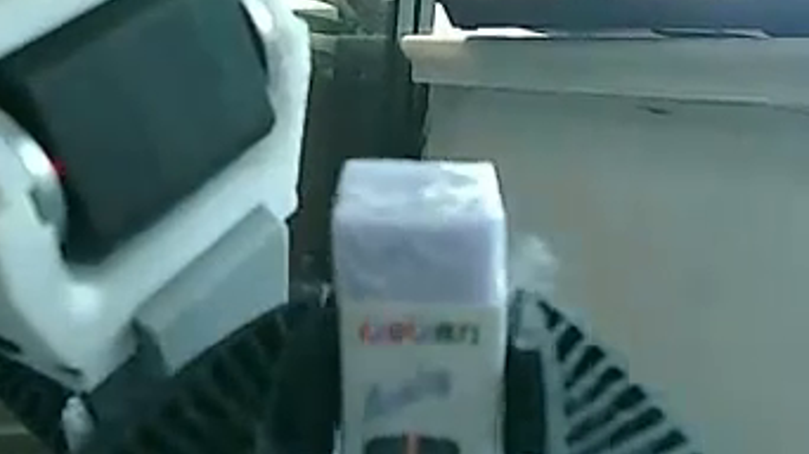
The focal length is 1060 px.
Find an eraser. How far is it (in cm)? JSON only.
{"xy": [415, 414], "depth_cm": 11.9}
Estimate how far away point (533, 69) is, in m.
0.62
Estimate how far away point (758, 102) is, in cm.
50.0
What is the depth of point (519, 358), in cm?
11.8
